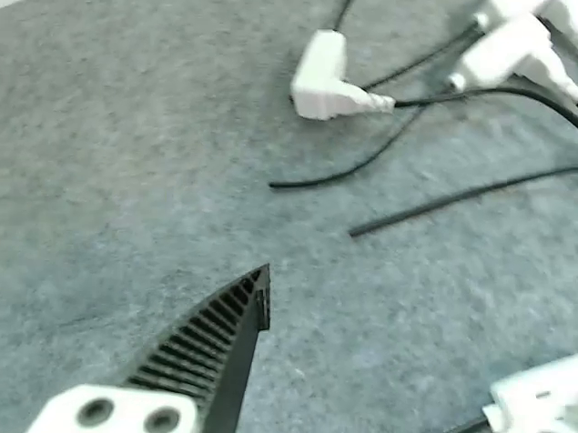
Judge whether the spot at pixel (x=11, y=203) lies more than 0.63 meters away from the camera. no
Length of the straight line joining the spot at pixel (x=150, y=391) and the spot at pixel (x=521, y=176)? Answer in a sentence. The distance from the spot at pixel (x=150, y=391) to the spot at pixel (x=521, y=176) is 0.226 meters.
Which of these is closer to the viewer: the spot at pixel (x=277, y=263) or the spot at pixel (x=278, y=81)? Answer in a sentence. When the spot at pixel (x=277, y=263) and the spot at pixel (x=278, y=81) are compared by distance to the camera, the closer is the spot at pixel (x=277, y=263).
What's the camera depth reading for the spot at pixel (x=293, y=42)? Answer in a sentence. The spot at pixel (x=293, y=42) has a depth from the camera of 0.291 meters.
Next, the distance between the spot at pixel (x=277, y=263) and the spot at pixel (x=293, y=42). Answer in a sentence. The real-world distance between the spot at pixel (x=277, y=263) and the spot at pixel (x=293, y=42) is approximately 0.158 meters.
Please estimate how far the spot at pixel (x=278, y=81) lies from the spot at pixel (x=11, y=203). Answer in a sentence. The direct distance between the spot at pixel (x=278, y=81) and the spot at pixel (x=11, y=203) works out to 0.206 meters.
